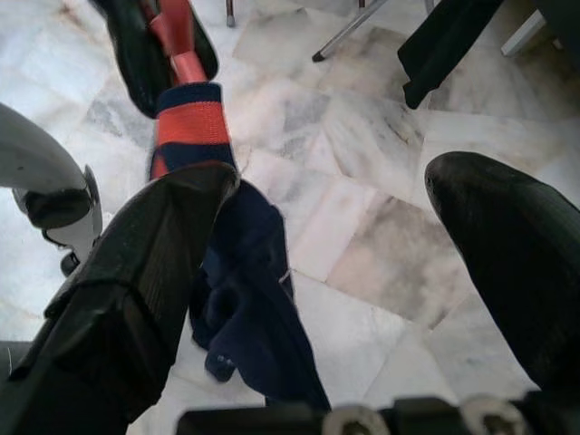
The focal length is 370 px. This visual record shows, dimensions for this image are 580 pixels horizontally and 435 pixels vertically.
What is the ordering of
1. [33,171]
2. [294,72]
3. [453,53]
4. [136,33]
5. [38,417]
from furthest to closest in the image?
1. [294,72]
2. [453,53]
3. [33,171]
4. [136,33]
5. [38,417]

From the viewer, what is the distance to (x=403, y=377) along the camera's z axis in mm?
856

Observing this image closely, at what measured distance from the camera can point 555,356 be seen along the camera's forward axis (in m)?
0.06

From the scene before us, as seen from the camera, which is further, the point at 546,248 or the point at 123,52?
the point at 123,52

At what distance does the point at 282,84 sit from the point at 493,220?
1085 millimetres

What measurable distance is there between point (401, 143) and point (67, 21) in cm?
101.1

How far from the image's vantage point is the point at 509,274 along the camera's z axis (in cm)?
7.2

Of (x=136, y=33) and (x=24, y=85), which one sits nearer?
(x=136, y=33)

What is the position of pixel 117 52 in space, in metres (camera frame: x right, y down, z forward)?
(-0.076, -0.070, 0.161)

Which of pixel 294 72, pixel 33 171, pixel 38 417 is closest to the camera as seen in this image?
pixel 38 417

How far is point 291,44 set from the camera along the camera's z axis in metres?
1.15

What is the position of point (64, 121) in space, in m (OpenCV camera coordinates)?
(-0.576, -0.229, 0.934)

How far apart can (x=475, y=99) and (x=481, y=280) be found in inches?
51.48

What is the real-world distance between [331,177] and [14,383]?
0.97m

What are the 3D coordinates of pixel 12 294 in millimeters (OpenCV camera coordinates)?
(-593, 176, 780)

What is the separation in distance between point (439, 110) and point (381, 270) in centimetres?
56.9

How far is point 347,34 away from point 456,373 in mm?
953

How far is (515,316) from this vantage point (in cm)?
7.2

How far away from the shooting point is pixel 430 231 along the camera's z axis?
1000 millimetres

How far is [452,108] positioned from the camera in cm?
117.0

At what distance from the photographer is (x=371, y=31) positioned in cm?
122.8

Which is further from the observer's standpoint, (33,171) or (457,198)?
(33,171)

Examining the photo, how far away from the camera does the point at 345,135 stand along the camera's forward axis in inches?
42.01
